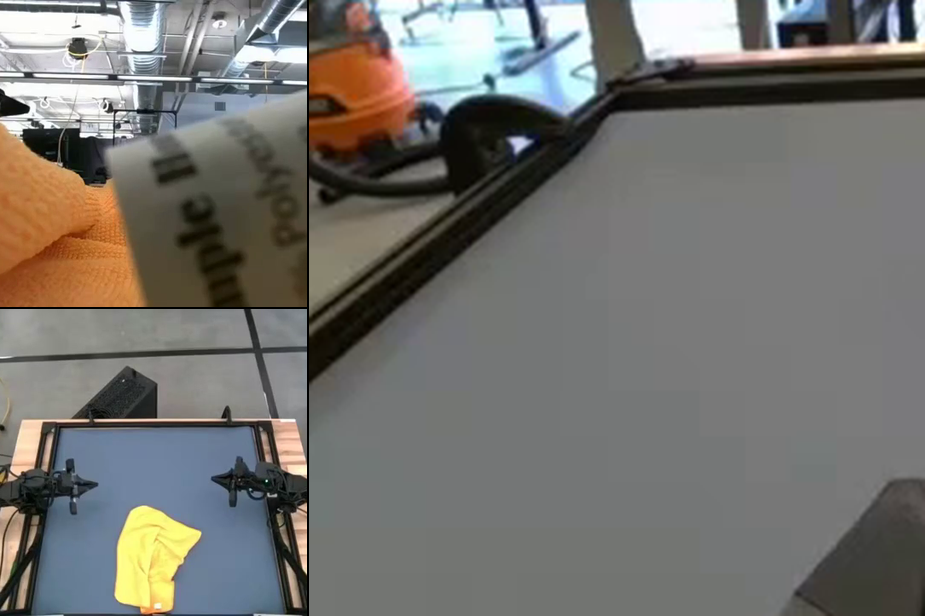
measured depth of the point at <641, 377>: 16.2 inches
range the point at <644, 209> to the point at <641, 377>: 7.5 inches
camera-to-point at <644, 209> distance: 22.8 inches
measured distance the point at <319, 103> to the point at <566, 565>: 138.1 inches
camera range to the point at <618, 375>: 16.4 inches
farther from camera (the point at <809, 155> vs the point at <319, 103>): The point at <319, 103>
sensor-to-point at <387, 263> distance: 21.5 inches
